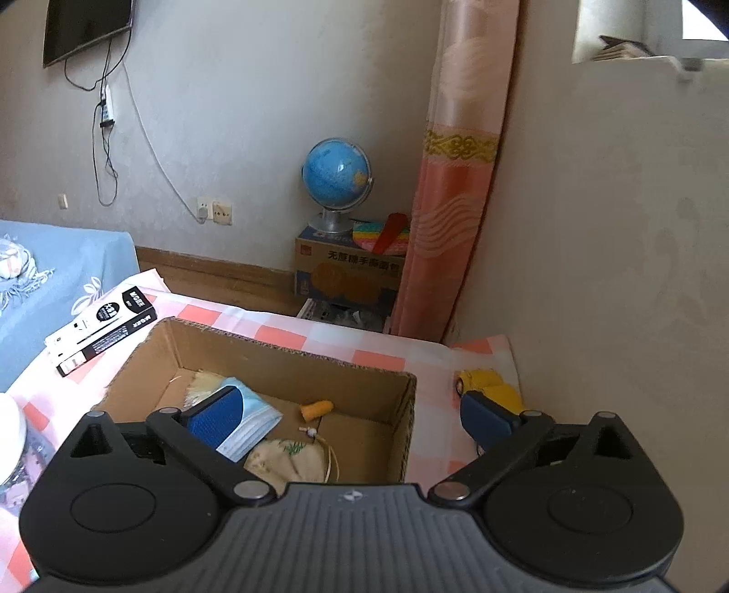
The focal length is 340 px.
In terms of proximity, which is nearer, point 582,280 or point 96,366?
point 582,280

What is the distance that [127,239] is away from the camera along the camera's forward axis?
2.354ft

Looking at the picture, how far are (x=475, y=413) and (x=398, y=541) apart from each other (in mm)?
76

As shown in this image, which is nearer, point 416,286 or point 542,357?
point 542,357

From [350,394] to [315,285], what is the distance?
0.79 meters

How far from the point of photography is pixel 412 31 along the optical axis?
742 millimetres

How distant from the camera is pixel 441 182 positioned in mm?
622

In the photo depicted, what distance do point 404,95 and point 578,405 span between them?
0.98m

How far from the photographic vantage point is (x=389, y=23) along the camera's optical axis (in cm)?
73.8

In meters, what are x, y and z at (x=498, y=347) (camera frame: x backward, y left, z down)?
(-0.405, -0.184, 0.044)

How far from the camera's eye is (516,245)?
45.2cm

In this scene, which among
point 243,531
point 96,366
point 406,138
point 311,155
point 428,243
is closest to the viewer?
point 243,531

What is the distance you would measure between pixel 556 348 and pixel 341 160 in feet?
2.50

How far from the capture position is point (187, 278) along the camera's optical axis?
1.36 m

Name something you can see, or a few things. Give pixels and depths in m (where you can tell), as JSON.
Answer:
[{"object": "yellow toy car", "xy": [491, 387]}, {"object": "blue face mask", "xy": [255, 419], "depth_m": 0.245}, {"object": "beige embroidered pouch", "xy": [287, 460], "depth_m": 0.220}]

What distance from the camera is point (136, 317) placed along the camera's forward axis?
1.141ft

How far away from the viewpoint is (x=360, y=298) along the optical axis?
1.03 meters

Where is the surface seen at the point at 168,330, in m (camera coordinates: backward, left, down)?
(-0.277, 0.170, 0.016)
